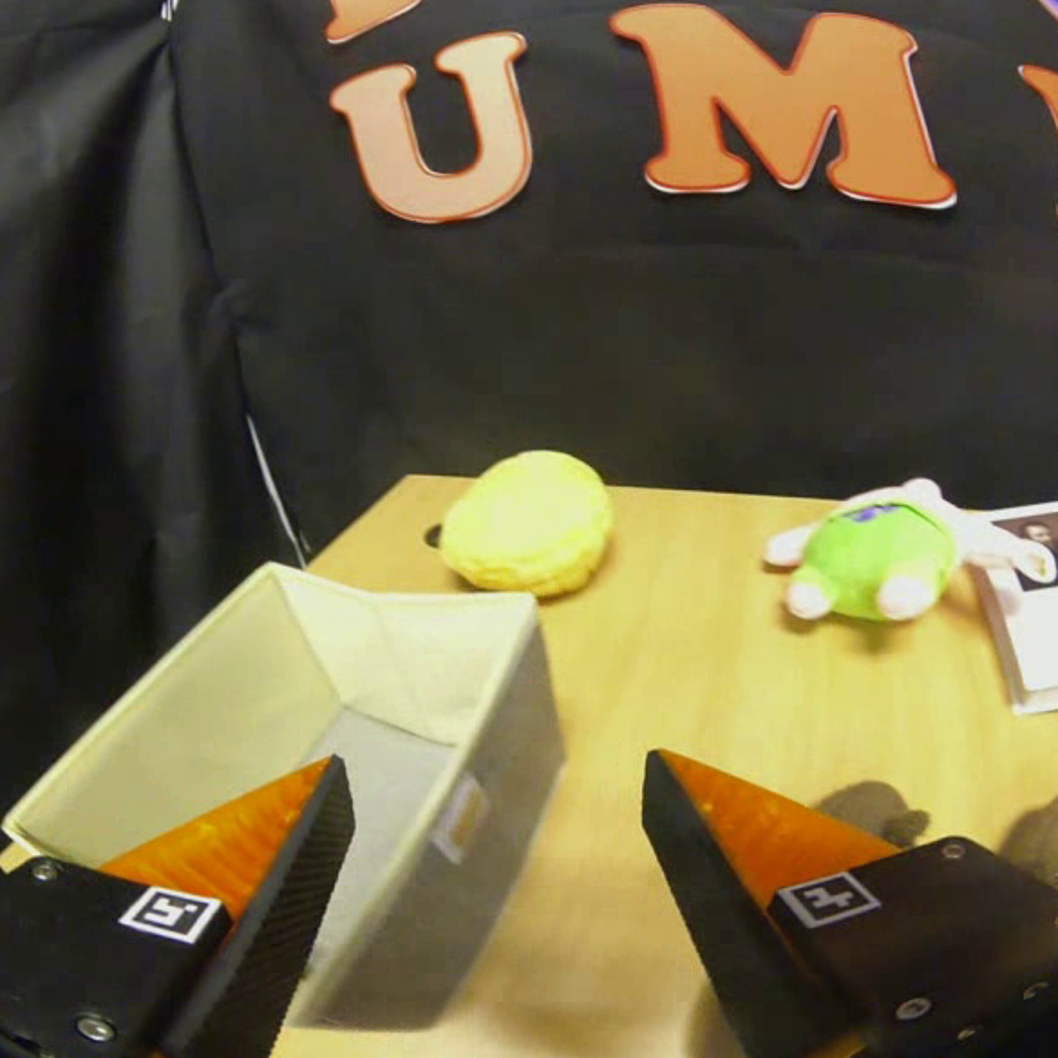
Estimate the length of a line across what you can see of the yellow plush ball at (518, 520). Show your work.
True size ≈ 14.8 cm
Opposite edges: (446, 509), (612, 536)
Apparent size = √((612 - 446)² + (536 - 509)²) = 168 px
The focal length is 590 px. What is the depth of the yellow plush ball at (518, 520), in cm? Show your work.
Distance from the camera = focal length · true size / apparent size = 590 · 14.8 / 168 = 52.0 cm
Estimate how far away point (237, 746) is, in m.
0.316
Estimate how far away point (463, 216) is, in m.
0.658
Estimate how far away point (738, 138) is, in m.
0.461
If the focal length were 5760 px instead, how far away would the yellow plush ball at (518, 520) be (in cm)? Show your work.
Distance from the camera = focal length · true size / apparent size = 5760 · 14.8 / 168 = 507.4 cm
